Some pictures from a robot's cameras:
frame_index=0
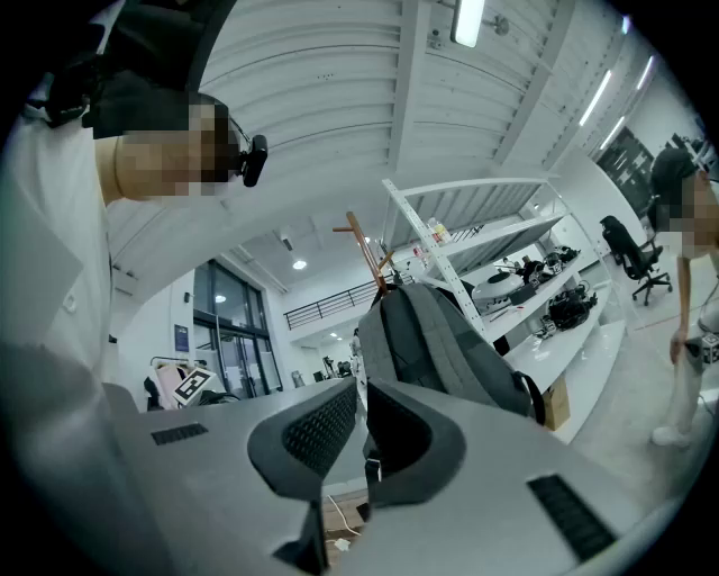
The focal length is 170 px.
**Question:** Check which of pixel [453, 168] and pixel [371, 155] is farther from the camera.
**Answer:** Between pixel [453, 168] and pixel [371, 155], the greater distance from the camera belongs to pixel [453, 168].

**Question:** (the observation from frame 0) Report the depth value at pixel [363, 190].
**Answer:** The range from the camera to pixel [363, 190] is 2.00 m.

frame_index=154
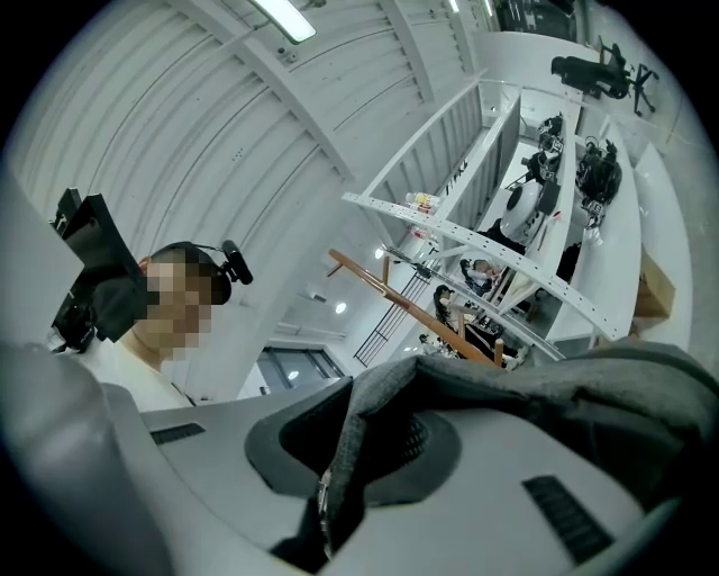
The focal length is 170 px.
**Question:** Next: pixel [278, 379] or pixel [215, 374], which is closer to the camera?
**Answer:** From the camera's viewpoint, the closer of pixel [278, 379] and pixel [215, 374] is pixel [215, 374].

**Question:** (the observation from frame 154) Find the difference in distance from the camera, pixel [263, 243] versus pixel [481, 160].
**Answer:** Taking pixel [481, 160] as the reference, pixel [263, 243] is farther away by 1.05 m.

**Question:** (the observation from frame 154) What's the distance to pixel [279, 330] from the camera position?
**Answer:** Measured from the camera, pixel [279, 330] is 4.84 m away.

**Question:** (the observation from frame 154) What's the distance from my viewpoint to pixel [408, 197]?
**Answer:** Pixel [408, 197] sits 0.73 m from the camera.

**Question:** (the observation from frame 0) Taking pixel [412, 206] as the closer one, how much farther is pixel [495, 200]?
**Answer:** The additional distance from the camera to pixel [495, 200], beyond pixel [412, 206], is 0.18 m.

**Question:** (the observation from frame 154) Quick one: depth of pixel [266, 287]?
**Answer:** Looking through the camera, pixel [266, 287] is about 1.87 m away.

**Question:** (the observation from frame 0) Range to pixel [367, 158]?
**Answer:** Looking through the camera, pixel [367, 158] is about 1.62 m away.

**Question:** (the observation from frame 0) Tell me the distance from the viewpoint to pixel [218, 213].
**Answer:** From the lens, pixel [218, 213] is about 1.44 m away.

